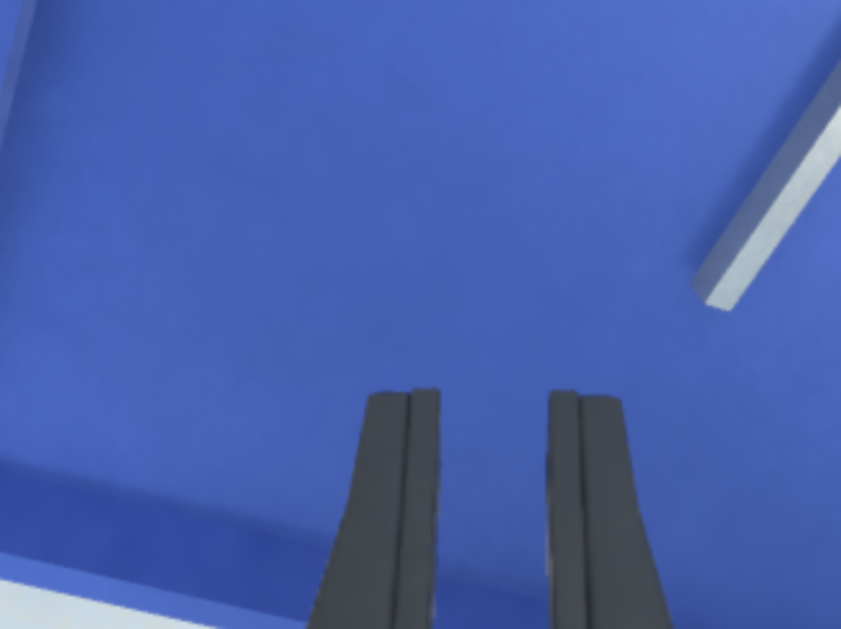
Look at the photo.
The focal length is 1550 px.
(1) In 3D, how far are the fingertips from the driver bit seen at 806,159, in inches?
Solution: 4.0 inches
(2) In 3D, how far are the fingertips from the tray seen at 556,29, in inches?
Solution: 3.7 inches
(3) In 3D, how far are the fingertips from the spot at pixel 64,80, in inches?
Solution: 4.4 inches
